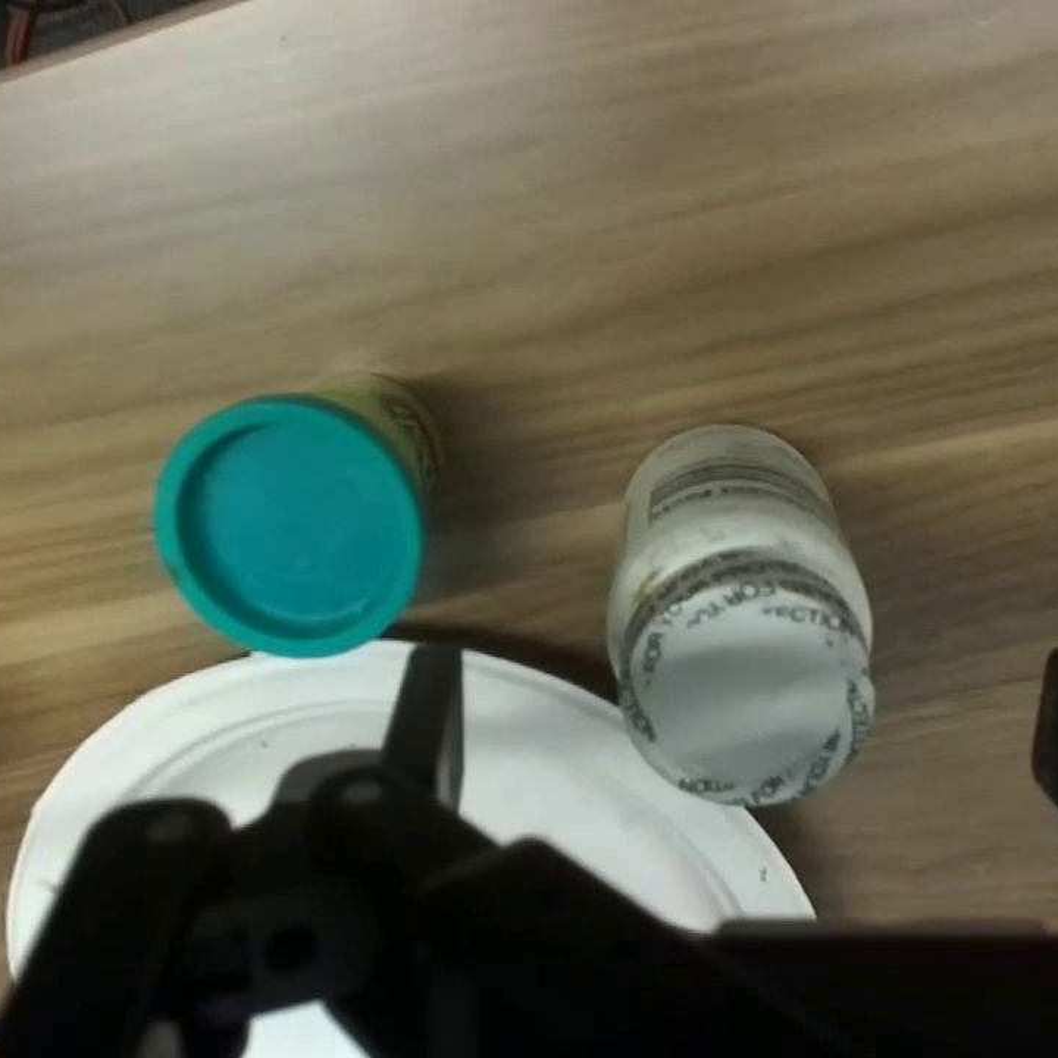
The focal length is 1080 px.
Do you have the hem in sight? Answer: Nope.
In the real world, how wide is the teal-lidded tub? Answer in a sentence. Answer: In reality, the teal-lidded tub is 5.1 cm wide.
